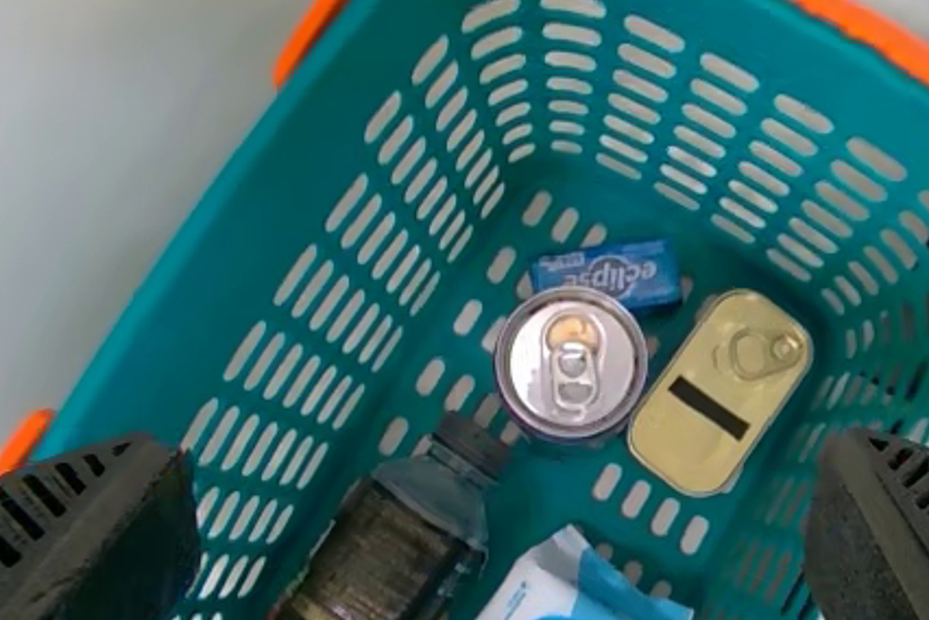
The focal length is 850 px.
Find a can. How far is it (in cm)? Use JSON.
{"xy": [572, 354], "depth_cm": 30.5}
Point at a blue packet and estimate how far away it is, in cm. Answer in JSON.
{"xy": [640, 273], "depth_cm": 44.0}
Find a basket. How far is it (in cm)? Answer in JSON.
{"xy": [544, 64], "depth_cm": 37.6}
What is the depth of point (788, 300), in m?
0.456
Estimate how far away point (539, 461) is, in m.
0.444
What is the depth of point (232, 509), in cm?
36.3
